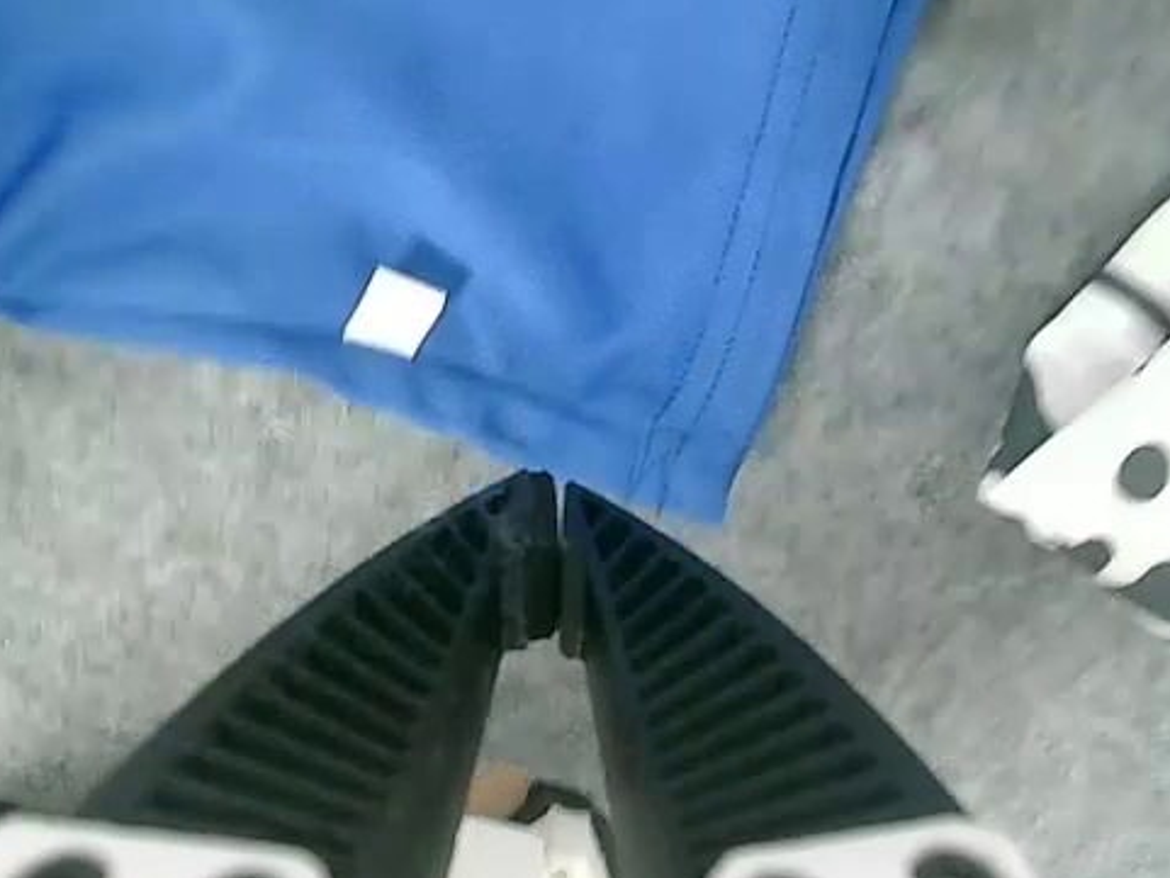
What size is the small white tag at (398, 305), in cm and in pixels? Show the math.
True span ≈ 1.6 cm
Edges: (378, 349), (413, 277)
Span in pixels = √((413 - 378)² + (349 - 277)²) = 80 px
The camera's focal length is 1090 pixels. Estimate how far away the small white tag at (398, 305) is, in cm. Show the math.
Distance = focal length · true span / span in pixels = 1090 · 1.6 / 80 = 21.8 cm
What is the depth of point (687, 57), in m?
0.202
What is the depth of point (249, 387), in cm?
23.0
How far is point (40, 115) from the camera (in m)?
0.202
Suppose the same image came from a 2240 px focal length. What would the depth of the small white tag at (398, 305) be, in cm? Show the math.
Distance = focal length · true span / span in pixels = 2240 · 1.6 / 80 = 44.8 cm
